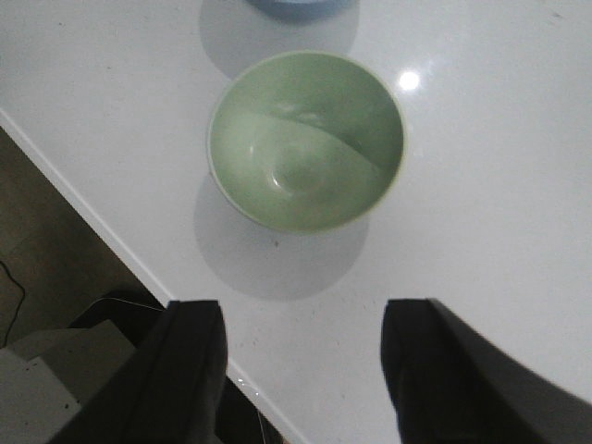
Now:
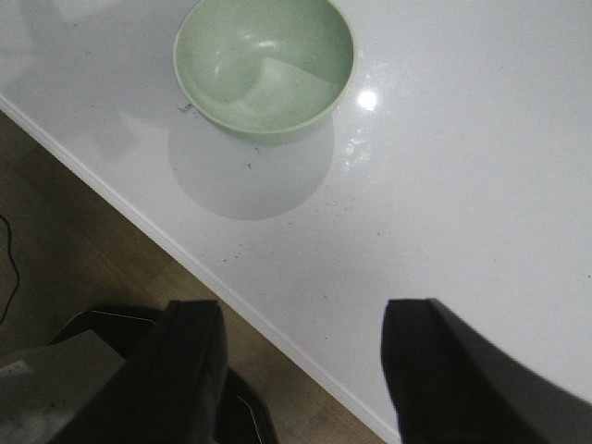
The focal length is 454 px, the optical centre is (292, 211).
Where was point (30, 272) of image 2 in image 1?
[54, 249]
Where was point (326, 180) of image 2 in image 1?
[356, 267]
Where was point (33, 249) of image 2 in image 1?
[58, 226]
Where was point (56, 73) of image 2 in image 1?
[85, 119]
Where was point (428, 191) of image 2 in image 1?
[465, 292]
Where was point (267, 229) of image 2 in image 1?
[289, 316]
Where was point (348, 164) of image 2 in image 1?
[381, 251]
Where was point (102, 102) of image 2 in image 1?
[130, 156]
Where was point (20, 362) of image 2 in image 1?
[39, 359]
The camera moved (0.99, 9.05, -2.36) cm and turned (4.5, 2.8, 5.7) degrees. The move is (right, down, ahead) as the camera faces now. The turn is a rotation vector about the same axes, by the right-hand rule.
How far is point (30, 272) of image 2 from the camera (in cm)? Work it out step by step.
Match in image 1: (54, 249)
Lens distortion: small
Without the rotation = (54, 249) rotated by (-4.5, -2.8, -5.7) degrees = (29, 312)
Disparity in y = 312 - 272 = 40 px
Pixels from centre = 312 - 211 = 101 px
Depth = (focal length * move down - pixels from centre * move ahead) / disparity = (454 * 9.05 - 101 * (-2.36)) / 40 = (4108.7 - (-238.36)) / 40 = 4347.06 / 40 = 108.7 cm
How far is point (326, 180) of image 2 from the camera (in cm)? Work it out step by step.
Match in image 1: (356, 267)
Lens distortion: small
Without the rotation = (356, 267) rotated by (-4.5, -2.8, -5.7) degrees = (341, 298)
Disparity in y = 298 - 180 = 118 px
Pixels from centre = 298 - 211 = 87 px
Depth = (focal length * move down - pixels from centre * move ahead) / disparity = (454 * 9.05 - 87 * (-2.36)) / 118 = (4108.7 - (-205.32)) / 118 = 4314.02 / 118 = 36.6 cm
